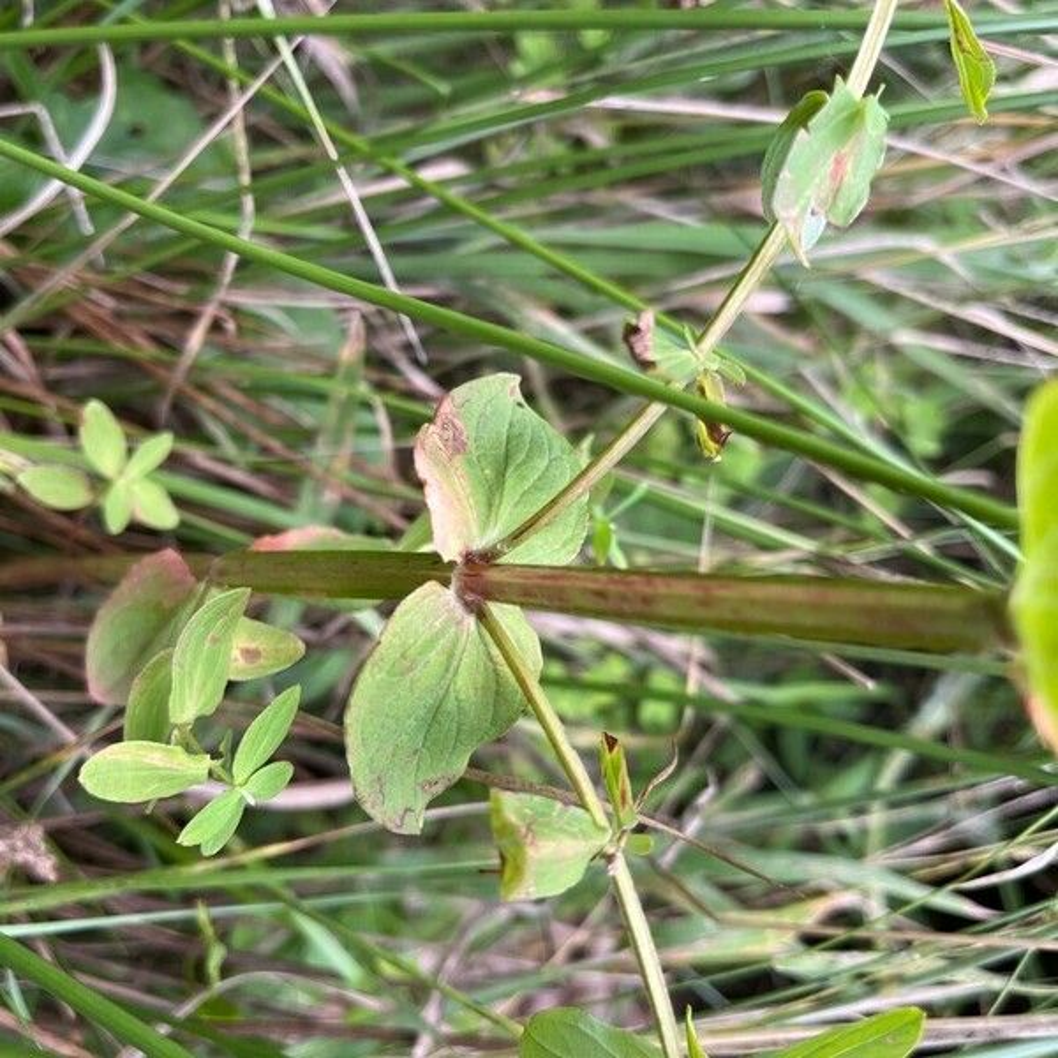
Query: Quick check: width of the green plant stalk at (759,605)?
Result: 0.004m
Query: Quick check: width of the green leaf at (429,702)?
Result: 0.015m
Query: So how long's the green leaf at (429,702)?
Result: 0.025m
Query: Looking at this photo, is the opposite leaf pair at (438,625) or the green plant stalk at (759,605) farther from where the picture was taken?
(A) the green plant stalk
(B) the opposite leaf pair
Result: (B)
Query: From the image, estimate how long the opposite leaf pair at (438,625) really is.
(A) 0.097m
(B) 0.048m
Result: (B)
